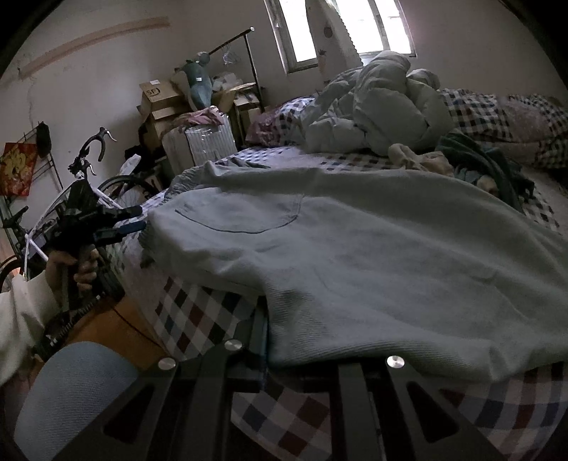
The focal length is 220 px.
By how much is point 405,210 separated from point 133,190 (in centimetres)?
163.5

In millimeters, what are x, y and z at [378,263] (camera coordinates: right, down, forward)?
(95, 17, 197)

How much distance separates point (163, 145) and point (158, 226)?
1.369 meters

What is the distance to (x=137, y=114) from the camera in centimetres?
137.5

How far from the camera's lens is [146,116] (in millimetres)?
1255

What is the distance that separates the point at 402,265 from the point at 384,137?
0.473 metres

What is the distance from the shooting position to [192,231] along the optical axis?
267mm

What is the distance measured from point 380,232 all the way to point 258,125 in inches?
40.74

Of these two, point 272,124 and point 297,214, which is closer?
point 297,214

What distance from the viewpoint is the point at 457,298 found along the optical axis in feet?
0.487

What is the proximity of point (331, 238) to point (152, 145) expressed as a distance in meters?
1.793

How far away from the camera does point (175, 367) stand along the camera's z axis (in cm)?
6.5

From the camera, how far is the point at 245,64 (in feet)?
4.250

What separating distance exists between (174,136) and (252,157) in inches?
27.30

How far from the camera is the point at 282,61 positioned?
120.8cm

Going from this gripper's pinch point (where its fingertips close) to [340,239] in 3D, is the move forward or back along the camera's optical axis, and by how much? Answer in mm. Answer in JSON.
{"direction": "forward", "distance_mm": 102}

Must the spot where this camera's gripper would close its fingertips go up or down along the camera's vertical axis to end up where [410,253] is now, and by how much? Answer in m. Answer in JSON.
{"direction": "up", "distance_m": 0.030}

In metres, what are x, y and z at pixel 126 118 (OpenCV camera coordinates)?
(-1.349, -1.126, 1.312)

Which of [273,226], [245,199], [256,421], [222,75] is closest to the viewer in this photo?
[256,421]

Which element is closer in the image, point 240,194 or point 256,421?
point 256,421

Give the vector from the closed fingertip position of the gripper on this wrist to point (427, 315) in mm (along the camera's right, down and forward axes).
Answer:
(120, 20, 15)

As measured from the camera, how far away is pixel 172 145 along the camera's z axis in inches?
47.73

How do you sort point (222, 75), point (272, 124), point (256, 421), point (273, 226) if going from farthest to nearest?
point (222, 75) > point (272, 124) > point (273, 226) > point (256, 421)

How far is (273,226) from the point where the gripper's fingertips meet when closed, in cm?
15.7

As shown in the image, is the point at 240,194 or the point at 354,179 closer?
the point at 354,179

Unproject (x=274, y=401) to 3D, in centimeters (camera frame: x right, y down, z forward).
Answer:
(-0.6, 15.1, 17.3)

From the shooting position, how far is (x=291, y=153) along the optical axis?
78.1cm
